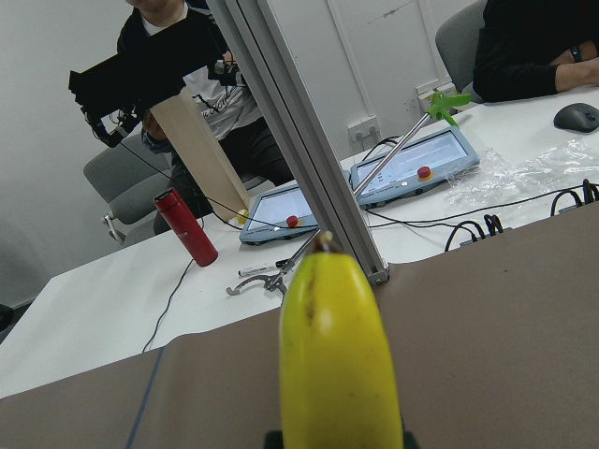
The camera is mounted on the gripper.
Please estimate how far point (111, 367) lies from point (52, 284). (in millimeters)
About 909 mm
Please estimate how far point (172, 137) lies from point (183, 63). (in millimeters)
About 205 mm
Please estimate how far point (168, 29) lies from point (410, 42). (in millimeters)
About 1618 mm
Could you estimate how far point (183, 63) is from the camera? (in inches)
About 43.4 in
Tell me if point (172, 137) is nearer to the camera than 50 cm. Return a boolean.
False
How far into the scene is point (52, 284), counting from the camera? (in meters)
About 1.539 m
